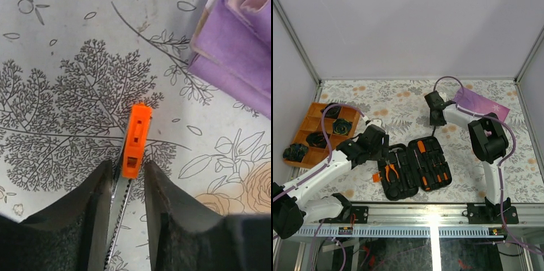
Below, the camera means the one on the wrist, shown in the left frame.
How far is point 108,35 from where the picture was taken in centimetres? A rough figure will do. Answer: 13
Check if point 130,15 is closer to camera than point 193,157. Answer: Yes.
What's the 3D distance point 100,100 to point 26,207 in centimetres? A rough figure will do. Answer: 8
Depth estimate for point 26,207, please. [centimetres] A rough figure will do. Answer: 16
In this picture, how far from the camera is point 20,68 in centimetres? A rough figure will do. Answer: 13
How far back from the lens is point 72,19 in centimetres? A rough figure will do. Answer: 13
